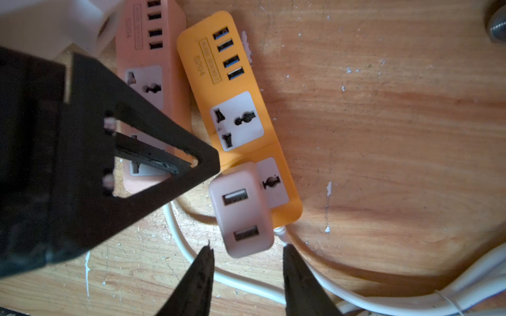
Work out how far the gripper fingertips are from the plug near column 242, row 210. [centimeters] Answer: 2.3 cm
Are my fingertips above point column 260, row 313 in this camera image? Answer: Yes
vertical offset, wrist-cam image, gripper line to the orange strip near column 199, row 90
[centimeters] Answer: Up 6.8 cm
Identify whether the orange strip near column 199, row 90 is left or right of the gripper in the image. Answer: Left
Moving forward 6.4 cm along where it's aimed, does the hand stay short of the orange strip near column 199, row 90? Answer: Yes
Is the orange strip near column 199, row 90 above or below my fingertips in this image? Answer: Above
